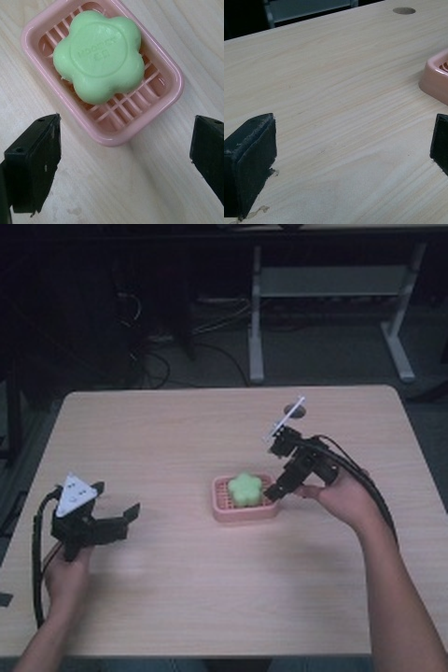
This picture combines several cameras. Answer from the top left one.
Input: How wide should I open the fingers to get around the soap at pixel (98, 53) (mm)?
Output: 59
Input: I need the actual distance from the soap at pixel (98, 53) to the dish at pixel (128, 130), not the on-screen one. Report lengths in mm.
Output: 58
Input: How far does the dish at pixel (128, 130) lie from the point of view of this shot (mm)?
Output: 149
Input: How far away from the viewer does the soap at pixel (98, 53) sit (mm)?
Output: 135
